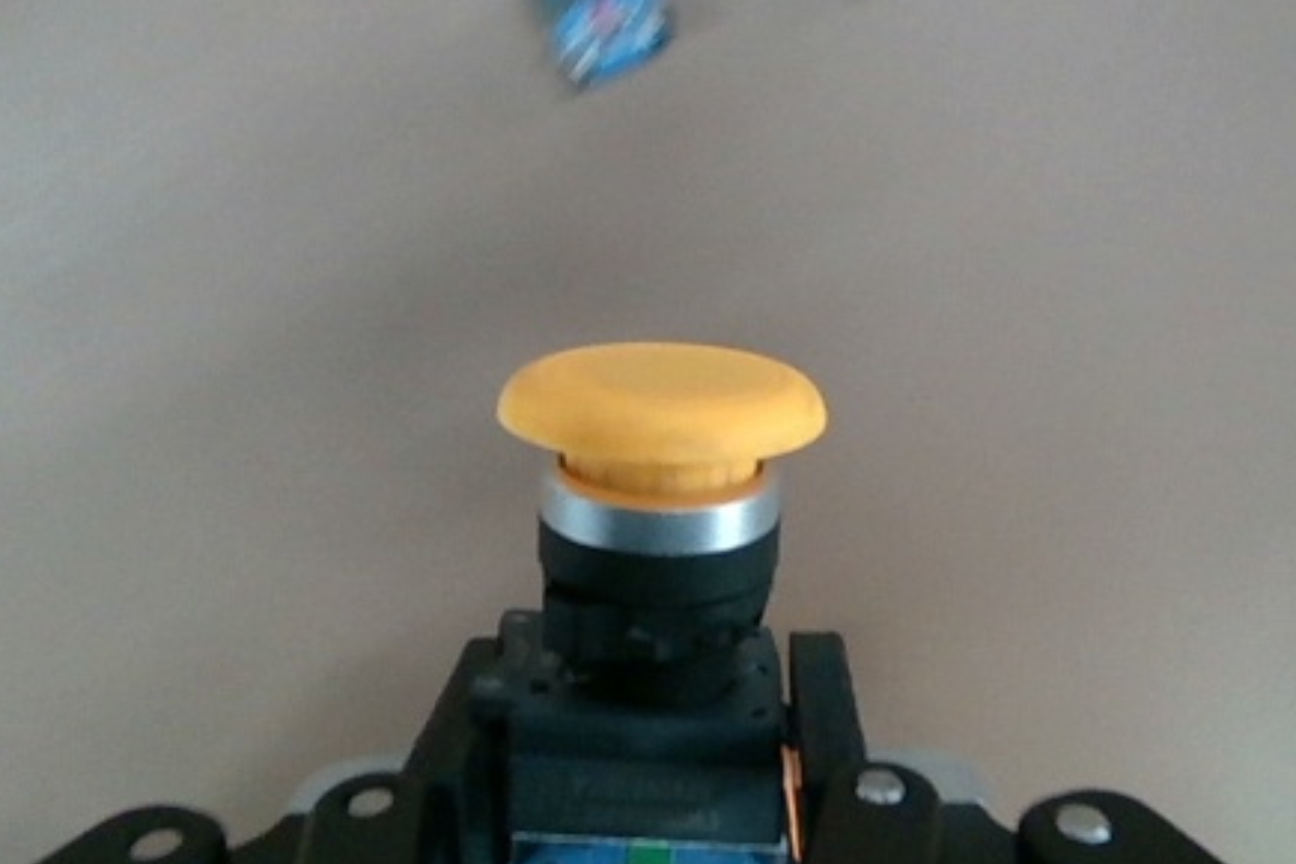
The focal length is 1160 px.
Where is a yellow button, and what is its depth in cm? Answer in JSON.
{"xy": [645, 418], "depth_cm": 13.9}
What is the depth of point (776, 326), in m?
0.434
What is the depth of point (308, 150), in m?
0.411
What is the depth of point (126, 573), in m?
0.469
